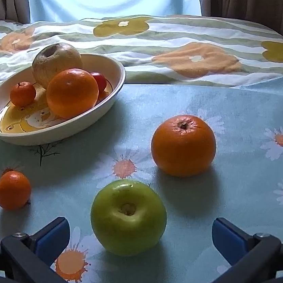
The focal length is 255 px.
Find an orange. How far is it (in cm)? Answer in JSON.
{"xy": [183, 145], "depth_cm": 20.3}
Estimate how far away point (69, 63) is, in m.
0.302
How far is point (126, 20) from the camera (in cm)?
105.8
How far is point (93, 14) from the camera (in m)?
1.411
